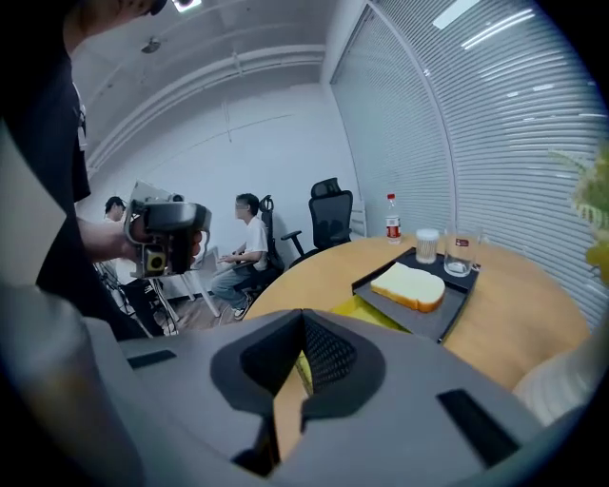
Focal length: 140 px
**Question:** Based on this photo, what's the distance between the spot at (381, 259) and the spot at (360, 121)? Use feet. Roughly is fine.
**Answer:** 4

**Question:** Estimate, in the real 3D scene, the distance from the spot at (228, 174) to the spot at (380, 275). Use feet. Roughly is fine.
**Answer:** 6

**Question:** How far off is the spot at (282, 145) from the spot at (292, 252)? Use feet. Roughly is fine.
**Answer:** 5

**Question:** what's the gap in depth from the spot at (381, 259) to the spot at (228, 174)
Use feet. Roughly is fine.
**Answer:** 3

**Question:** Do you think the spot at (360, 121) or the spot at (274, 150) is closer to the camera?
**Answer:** spot at (360, 121)

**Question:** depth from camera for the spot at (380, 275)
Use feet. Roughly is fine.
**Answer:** 1

